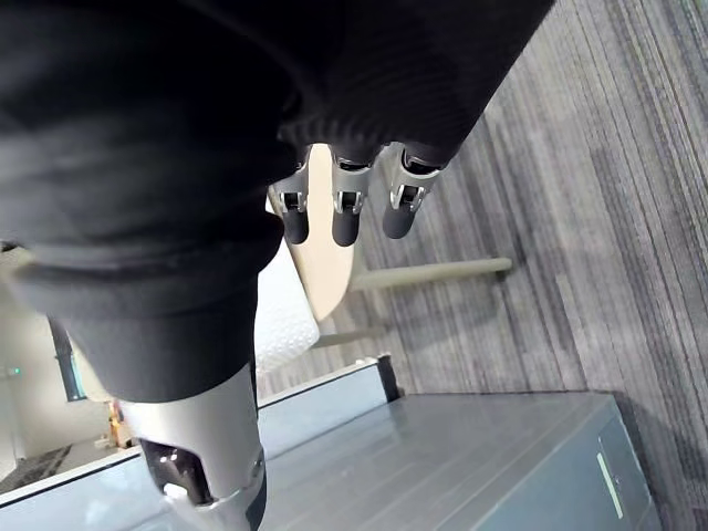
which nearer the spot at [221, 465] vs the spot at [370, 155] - the spot at [221, 465]
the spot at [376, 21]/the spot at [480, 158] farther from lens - the spot at [480, 158]
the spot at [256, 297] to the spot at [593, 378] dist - 67.2 cm
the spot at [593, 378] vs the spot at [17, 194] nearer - the spot at [17, 194]
